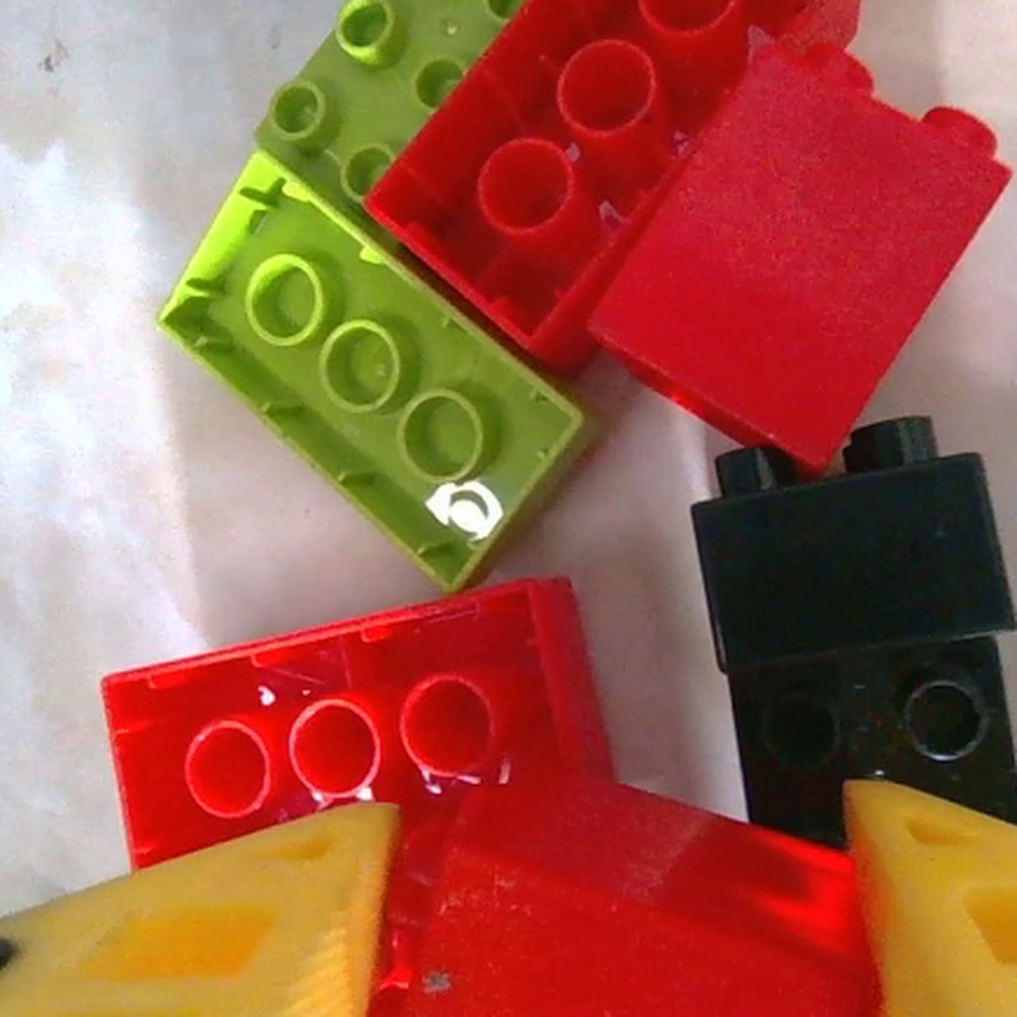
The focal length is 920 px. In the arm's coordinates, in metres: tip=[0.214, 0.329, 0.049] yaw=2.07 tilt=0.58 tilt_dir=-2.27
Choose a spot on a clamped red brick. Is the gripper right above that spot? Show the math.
Clamped red brick: pixel (619, 917)
Where the gripper would land: (601, 841)
Error right in the picture ~ 0.007 m
Error up in the picture ~ 0.000 m
Picture right, in the arm's axes = (cos(yaw), sin(yaw)) = (cos(2.07), sin(2.07)) = (-0.479, 0.878)
Picture up, in the arm's axes = (-sin(yaw), cos(yaw)) = (-0.878, -0.479)
Move = error right * picture right + error up * picture up = 0.007 * (-0.479, 0.878) + 0.000 * (-0.878, -0.479) = (-0.003, 0.006) m
Goal = tip + move = (0.214, 0.329) + (-0.003, 0.006) = (0.211, 0.335) m
Length of the move = sqrt((-0.003)**2 + 0.006**2) = 0.007 m
Lined up (within 0.02 m)? 0.007 < 0.02, so yes
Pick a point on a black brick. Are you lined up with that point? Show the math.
Black brick: pixel (852, 565)
Where the gripper would land: (601, 841)
Error right in the picture ~ 0.026 m
Error up in the picture ~ 0.028 m
Picture right, in the arm's axes = (cos(yaw), sin(yaw)) = (cos(2.07), sin(2.07)) = (-0.479, 0.878)
Picture up, in the arm's axes = (-sin(yaw), cos(yaw)) = (-0.878, -0.479)
Move = error right * picture right + error up * picture up = 0.026 * (-0.479, 0.878) + 0.028 * (-0.878, -0.479) = (-0.037, 0.009) m
Goal = tip + move = (0.214, 0.329) + (-0.037, 0.009) = (0.177, 0.338) m
Length of the move = sqrt((-0.037)**2 + 0.009**2) = 0.038 m
Lined up (within 0.02 m)? 0.038 >= 0.02, so no
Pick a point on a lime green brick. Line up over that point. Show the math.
Lime green brick: pixel (374, 372)
Where the gripper would land: (601, 841)
Error right in the picture ~ -0.039 m
Error up in the picture ~ 0.056 m
Picture right, in the arm's axes = (cos(yaw), sin(yaw)) = (cos(2.07), sin(2.07)) = (-0.479, 0.878)
Picture up, in the arm's axes = (-sin(yaw), cos(yaw)) = (-0.878, -0.479)
Move = error right * picture right + error up * picture up = -0.039 * (-0.479, 0.878) + 0.056 * (-0.878, -0.479) = (-0.030, -0.061) m
Goal = tip + move = (0.214, 0.329) + (-0.030, -0.061) = (0.184, 0.268) m
Length of the move = sqrt((-0.030)**2 + (-0.061)**2) = 0.068 m
Lined up already (within 0.02 m)? 0.068 >= 0.02, so no
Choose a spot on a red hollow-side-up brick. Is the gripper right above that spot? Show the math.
Red hollow-side-up brick: pixel (595, 110)
Where the gripper would land: (601, 841)
Error right in the picture ~ -0.004 m
Error up in the picture ~ 0.087 m
Picture right, in the arm's axes = (cos(yaw), sin(yaw)) = (cos(2.07), sin(2.07)) = (-0.479, 0.878)
Picture up, in the arm's axes = (-sin(yaw), cos(yaw)) = (-0.878, -0.479)
Move = error right * picture right + error up * picture up = -0.004 * (-0.479, 0.878) + 0.087 * (-0.878, -0.479) = (-0.074, -0.045) m
Goal = tip + move = (0.214, 0.329) + (-0.074, -0.045) = (0.140, 0.284) m
Length of the move = sqrt((-0.074)**2 + (-0.045)**2) = 0.087 m
Lined up (within 0.02 m)? 0.087 >= 0.02, so no
